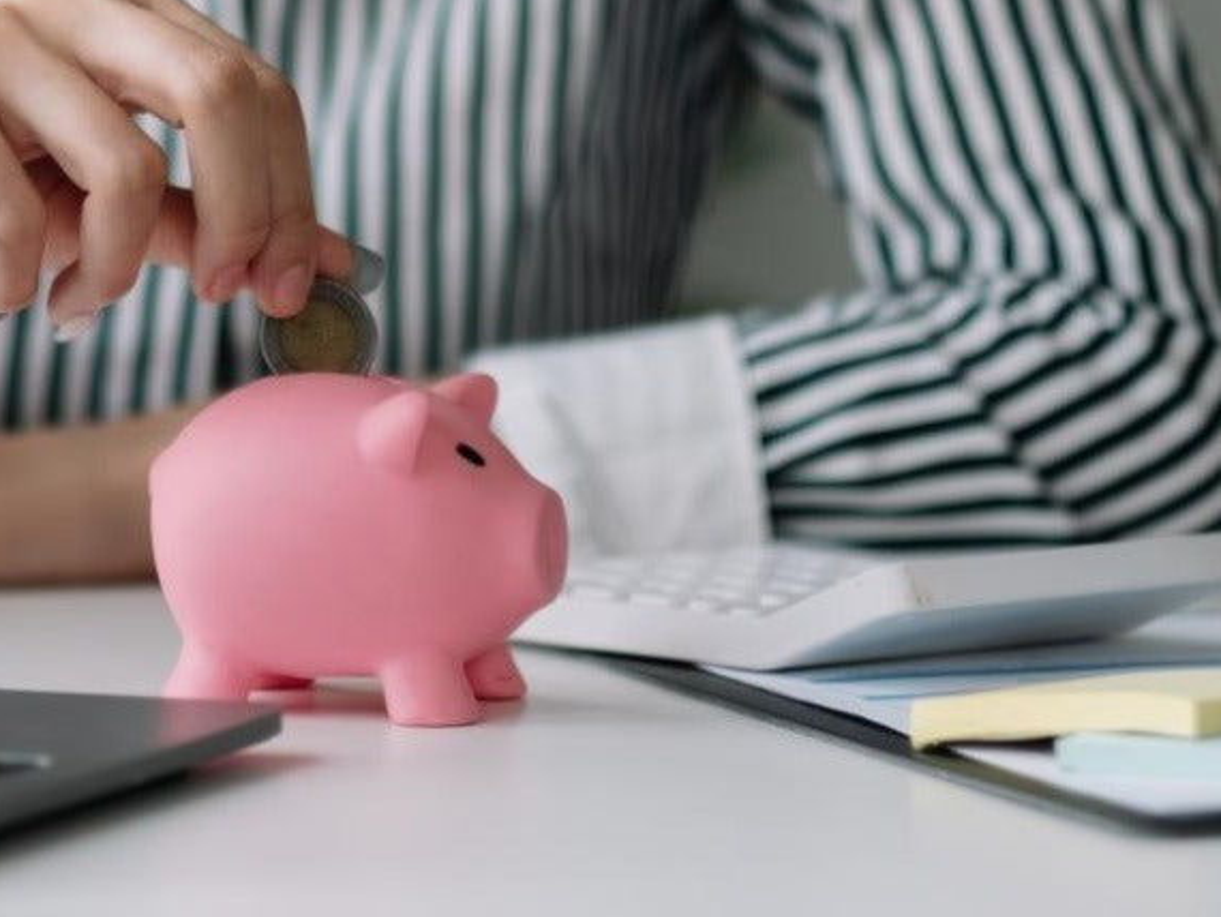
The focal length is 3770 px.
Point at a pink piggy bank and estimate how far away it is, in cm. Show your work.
Position in the image: (354, 543)
Endpoints: (153, 521), (564, 568)
Size in the image = √((564 − 153)² + (568 − 521)²) = 414 px
True size ≈ 10.0 cm
Distance from the camera = focal length × true size / size in the image = 3770 × 10.0 / 414 = 91.1 cm
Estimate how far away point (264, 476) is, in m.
0.903
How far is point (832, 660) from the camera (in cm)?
96.1
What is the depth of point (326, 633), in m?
0.911
